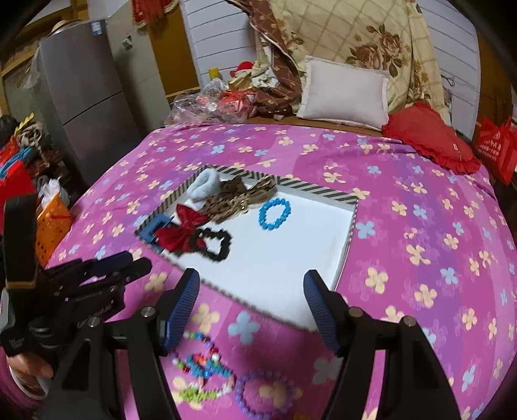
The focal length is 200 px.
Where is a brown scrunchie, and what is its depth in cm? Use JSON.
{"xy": [234, 199], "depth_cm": 35.1}
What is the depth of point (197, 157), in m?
0.555
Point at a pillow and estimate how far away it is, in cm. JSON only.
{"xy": [340, 94], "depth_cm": 65.0}
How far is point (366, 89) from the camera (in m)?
0.605
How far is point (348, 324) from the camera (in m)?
0.070
